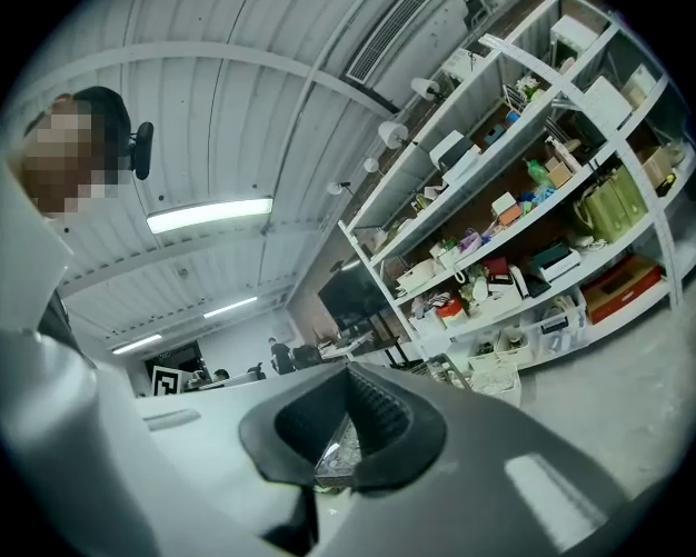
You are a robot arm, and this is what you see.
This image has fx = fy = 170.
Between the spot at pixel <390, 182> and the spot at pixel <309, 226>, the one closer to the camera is the spot at pixel <390, 182>.
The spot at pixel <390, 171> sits 1.14 m from the camera.
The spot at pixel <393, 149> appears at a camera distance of 1.66 m.
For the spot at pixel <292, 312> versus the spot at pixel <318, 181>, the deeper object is the spot at pixel <292, 312>.
